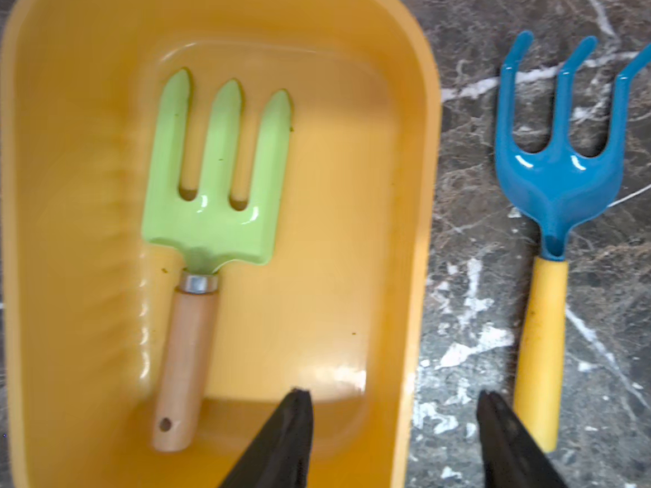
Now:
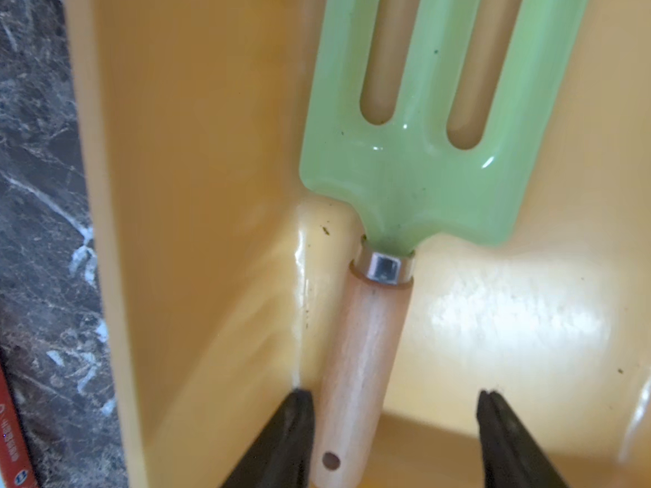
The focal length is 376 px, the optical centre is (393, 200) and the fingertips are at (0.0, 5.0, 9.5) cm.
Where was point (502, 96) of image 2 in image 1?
[253, 182]
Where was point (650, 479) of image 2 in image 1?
[376, 400]
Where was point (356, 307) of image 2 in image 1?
[179, 311]
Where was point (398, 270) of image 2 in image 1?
[206, 283]
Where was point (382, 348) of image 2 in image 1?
[200, 335]
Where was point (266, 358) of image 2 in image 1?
[119, 364]
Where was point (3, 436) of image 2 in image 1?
out of view
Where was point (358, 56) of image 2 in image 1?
[175, 164]
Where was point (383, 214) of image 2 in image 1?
[197, 253]
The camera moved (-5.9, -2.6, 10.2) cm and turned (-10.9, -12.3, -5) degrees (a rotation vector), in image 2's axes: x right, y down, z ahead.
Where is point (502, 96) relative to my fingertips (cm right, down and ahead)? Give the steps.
In image 1: (253, 182)
Lens distortion: small
With the camera's turn undone = (253, 182) rotated by (10.9, 12.3, 5) degrees = (342, 103)
Parallax in x = 342 - 502 = -160 px
Pixels from centre = 342 - 393 = -51 px
Depth = (focal length * move right - pixels from centre * move ahead) / parallax = (376 * (-5.9) - (-51) * 10.2) / (-160) = (-2218.4 - (-520.2)) / (-160) = -1698.2 / (-160) = 10.6 cm
Right of the camera ≈ 3.1 cm
Down from the camera ≈ -2.7 cm
Offset = (right, down, depth) - fingertips = (3.1, -2.7, 10.6) - (0.0, 5.0, 9.5) = (3.1, -7.7, 1.1) cm
Would closing now pinch that exact spot? no
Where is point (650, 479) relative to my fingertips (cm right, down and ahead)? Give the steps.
In image 1: (376, 400)
Lens distortion: small
With the camera's turn undone = (376, 400) rotated by (10.9, 12.3, 5) degrees = (442, 318)
Parallax in x = 442 - 650 = -208 px
Pixels from centre = 442 - 393 = 49 px
Depth = (focal length * move right - pixels from centre * move ahead) / parallax = (376 * (-5.9) - 49 * 10.2) / (-208) = (-2218.4 - 499.8) / (-208) = -2718.2 / (-208) = 13.1 cm
Right of the camera ≈ 9.0 cm
Down from the camera ≈ 9.2 cm
Offset = (right, down, depth) - fingertips = (9.0, 9.2, 13.1) - (0.0, 5.0, 9.5) = (9.0, 4.2, 3.6) cm
Would closing now pinch that exact spot? no
